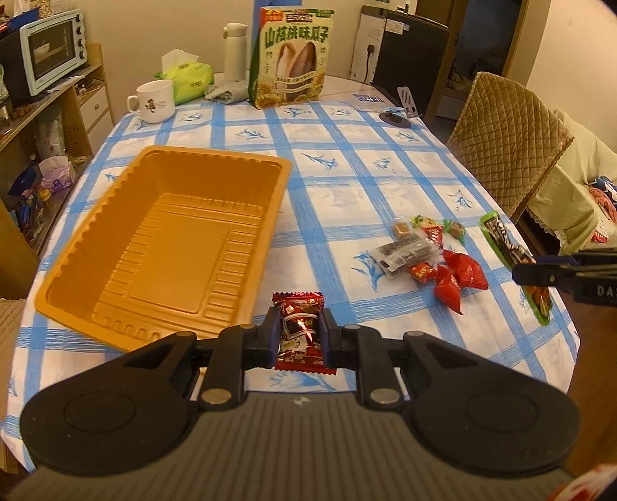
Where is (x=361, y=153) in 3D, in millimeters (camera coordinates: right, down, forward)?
(114, -170, 516)

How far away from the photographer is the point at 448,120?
2877 millimetres

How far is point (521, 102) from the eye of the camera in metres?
0.648

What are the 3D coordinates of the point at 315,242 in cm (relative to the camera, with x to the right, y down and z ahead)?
(1.8, -0.1, 35.2)

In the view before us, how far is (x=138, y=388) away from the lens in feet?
0.185

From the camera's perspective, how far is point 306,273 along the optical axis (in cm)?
32.0

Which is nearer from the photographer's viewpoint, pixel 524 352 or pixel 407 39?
pixel 524 352

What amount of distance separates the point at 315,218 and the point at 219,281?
0.153 metres

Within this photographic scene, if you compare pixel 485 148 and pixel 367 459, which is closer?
pixel 367 459

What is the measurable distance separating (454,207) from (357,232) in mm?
210

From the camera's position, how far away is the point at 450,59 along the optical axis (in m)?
2.100

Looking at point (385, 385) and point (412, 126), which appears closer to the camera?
point (385, 385)

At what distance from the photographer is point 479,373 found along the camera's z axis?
0.198 feet

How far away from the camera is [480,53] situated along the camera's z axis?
2.860 meters

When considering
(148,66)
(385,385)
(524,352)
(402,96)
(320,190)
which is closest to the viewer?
(385,385)

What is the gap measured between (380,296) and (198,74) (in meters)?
0.666

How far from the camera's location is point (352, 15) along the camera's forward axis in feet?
3.261

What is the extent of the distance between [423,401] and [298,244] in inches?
11.70

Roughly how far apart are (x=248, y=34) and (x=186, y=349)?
915mm

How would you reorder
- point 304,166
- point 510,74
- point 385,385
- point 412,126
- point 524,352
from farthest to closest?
1. point 510,74
2. point 412,126
3. point 304,166
4. point 524,352
5. point 385,385

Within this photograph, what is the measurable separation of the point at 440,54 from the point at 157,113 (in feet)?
3.559

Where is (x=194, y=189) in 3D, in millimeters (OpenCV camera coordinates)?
(-148, -75, 377)

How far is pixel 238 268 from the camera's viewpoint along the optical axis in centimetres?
31.3
